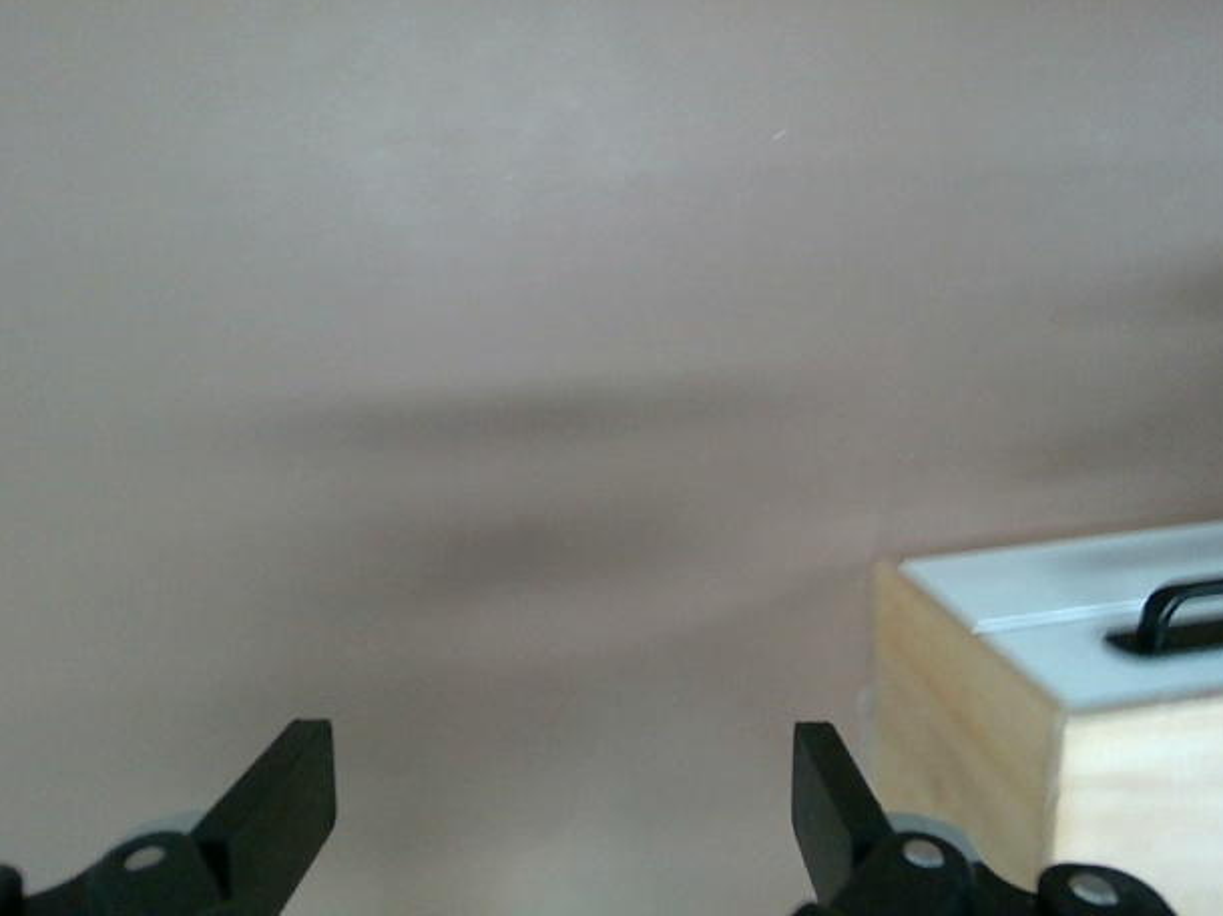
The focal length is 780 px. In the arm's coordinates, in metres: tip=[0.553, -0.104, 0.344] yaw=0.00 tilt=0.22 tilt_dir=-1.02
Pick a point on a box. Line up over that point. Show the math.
Box: at (1071, 746)
Spot straight below the gripper: (535, 396)
Offset right in the image: about 0.250 m
Offset up in the image: about -0.143 m
Image right, in the arm's axes = (cos(yaw), sin(yaw)) = (cos(0.00), sin(0.00)) = (1.000, 0.000)
Image up, in the arm's axes = (-sin(yaw), cos(yaw)) = (0.000, 1.000)
Move = offset right * image right + offset up * image up = 0.250 * (1.000, 0.000) + (-0.143) * (0.000, 1.000) = (0.250, -0.143) m
Target = tip + move = (0.553, -0.104) + (0.250, -0.143) = (0.803, -0.247) m
Distance to move = sqrt(0.250^2 + (-0.143)^2) = 0.288 m
Lined up to begin with (within 0.02 m)? 0.288 >= 0.02, so no
